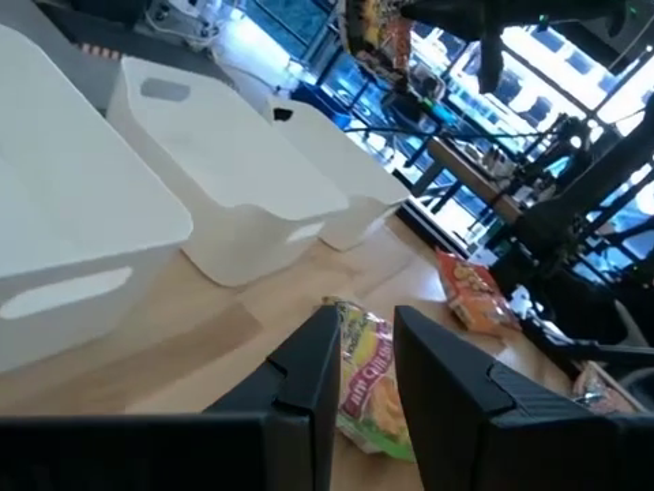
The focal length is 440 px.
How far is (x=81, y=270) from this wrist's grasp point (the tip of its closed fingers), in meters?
0.127

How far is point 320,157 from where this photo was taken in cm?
60.5

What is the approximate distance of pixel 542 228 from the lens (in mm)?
674

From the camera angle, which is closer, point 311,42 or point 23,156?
point 23,156

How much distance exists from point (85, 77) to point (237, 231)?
2.462 meters

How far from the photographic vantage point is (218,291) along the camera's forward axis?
0.339 m

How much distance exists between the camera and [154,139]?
33.0 cm

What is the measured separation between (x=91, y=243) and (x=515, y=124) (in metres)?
3.108

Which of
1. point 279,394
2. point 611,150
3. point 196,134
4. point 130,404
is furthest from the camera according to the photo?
point 611,150

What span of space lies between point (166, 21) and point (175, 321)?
11.918ft

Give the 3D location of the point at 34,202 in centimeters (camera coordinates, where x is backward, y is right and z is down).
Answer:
(-28.4, -19.0, -2.8)

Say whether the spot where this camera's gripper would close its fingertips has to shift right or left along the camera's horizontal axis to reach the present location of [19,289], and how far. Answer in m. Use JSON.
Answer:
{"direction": "left", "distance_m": 0.121}

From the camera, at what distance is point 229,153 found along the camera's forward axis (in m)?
0.462

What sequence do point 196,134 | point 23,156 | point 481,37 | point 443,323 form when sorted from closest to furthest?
1. point 23,156
2. point 481,37
3. point 196,134
4. point 443,323

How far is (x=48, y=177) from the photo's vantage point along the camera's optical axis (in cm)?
28.6

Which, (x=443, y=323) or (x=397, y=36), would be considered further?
(x=443, y=323)

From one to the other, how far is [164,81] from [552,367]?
652mm

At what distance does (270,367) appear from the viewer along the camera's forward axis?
0.238 feet

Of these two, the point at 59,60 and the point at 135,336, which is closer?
the point at 135,336

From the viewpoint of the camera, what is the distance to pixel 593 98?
277.6 cm

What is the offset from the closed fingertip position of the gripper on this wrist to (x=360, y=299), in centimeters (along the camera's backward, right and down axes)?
(-35.6, 2.5, 3.7)

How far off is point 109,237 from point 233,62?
12.174 feet

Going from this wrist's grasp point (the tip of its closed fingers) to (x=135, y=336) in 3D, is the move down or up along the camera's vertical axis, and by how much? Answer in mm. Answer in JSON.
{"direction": "down", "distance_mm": 34}

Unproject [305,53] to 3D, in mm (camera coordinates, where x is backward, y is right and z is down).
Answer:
(-3601, -174, -1558)

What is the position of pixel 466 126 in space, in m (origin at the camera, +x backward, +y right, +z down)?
(-2.877, 0.907, -0.775)

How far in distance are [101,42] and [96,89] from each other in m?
0.703

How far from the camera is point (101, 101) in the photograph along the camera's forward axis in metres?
2.185
